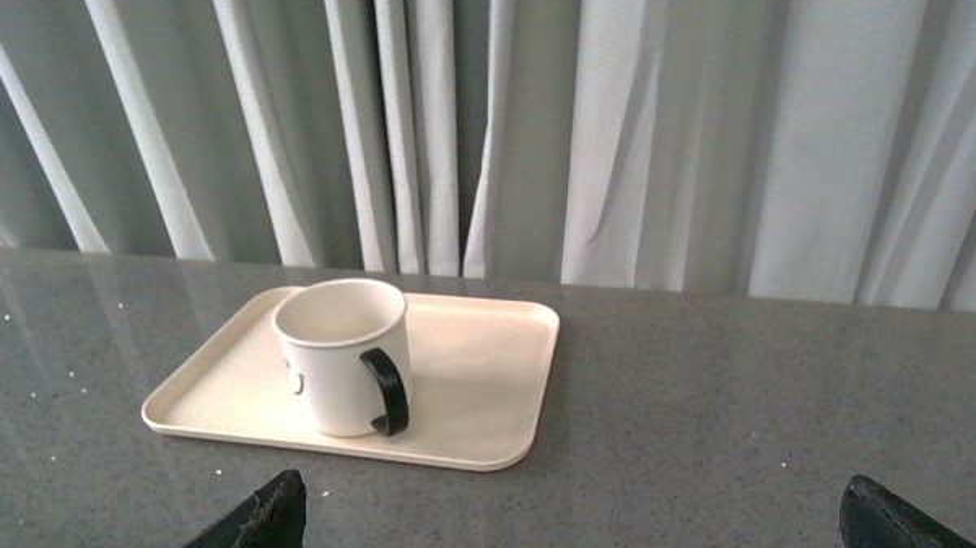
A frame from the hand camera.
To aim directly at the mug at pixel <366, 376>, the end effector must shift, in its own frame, down.
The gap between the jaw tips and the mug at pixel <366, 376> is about 36 cm.
